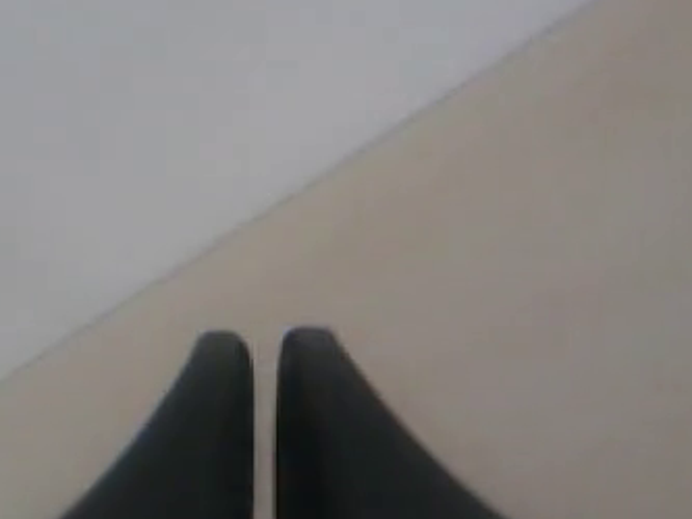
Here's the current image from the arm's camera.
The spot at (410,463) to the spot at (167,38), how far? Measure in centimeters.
Straight line: 50.1 cm.
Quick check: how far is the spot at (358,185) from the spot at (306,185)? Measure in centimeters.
Just about 4.1 cm.
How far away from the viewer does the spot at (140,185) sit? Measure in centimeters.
Estimated at 63.1 cm.
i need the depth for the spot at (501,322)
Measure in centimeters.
The spot at (501,322) sits about 48.4 cm away.
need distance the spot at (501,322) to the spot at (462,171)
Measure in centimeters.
Roughly 11.5 cm.
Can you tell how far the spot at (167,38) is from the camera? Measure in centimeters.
Looks like 55.8 cm.
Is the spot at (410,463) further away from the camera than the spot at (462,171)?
No.
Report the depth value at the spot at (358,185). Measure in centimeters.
62.2 cm or so.
